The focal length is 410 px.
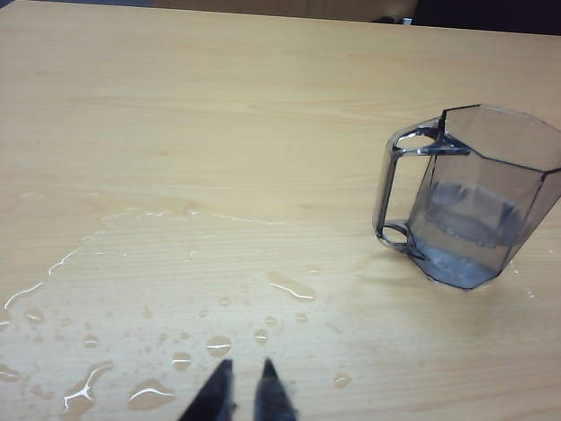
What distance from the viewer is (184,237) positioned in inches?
12.03

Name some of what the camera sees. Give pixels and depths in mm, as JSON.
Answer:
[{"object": "mug", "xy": [483, 202], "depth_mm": 238}]

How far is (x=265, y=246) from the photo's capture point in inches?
12.01

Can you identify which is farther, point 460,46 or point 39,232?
point 460,46

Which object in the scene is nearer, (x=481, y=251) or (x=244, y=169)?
(x=481, y=251)

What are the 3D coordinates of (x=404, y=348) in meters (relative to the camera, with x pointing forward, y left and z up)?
(0.245, -0.075, -0.083)

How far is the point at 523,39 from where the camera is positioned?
870 millimetres

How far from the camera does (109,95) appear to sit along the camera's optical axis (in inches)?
19.20

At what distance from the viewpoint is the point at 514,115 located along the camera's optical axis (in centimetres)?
27.2

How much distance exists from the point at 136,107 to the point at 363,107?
274 millimetres

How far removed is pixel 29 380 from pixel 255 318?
0.402ft

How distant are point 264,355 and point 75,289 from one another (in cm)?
12.7

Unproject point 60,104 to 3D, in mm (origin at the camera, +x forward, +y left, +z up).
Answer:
(460, 243, 118)

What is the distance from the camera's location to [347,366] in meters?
0.23

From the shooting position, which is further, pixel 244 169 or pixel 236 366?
pixel 244 169

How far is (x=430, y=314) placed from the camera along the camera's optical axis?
0.27 metres

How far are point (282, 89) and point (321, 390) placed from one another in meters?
0.41

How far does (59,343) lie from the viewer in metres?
0.23
